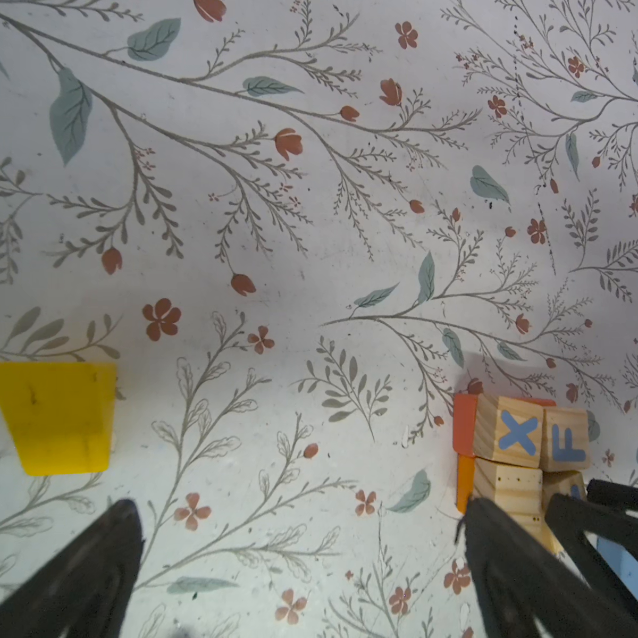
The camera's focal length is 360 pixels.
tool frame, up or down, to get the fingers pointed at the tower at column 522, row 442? down
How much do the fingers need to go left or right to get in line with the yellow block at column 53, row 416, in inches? 3.4 inches to the left
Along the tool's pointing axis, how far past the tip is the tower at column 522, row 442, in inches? approx. 2.8 inches
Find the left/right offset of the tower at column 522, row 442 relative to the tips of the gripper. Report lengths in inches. 4.3 inches to the right
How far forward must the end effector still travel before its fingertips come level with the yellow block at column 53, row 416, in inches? approx. 1.4 inches
